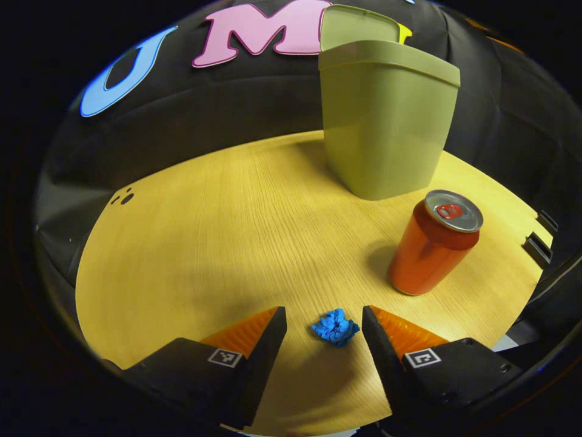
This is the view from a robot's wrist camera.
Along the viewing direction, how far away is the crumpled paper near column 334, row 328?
14.4 cm.
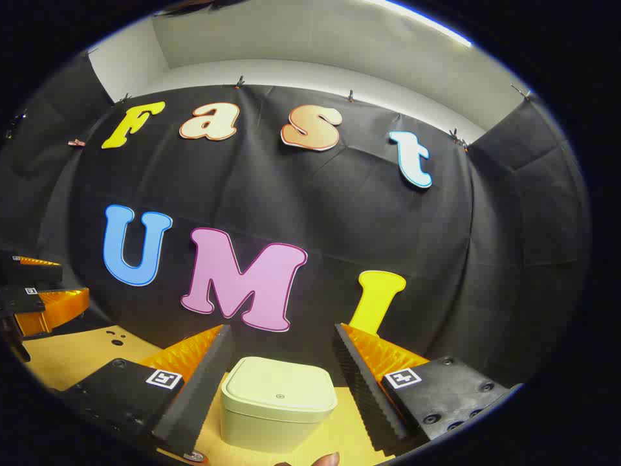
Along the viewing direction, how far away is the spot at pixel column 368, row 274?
57.9 cm.
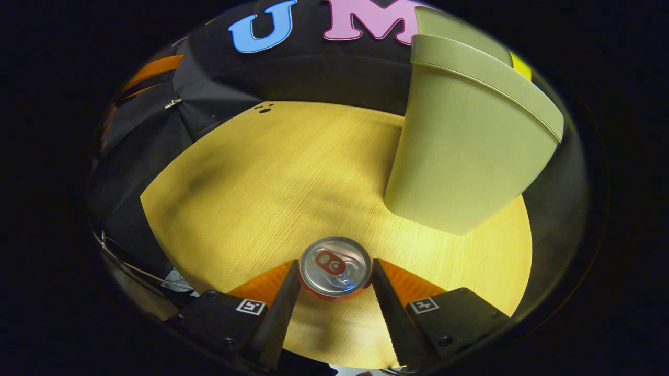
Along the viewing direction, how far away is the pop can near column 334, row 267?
12.1 cm.
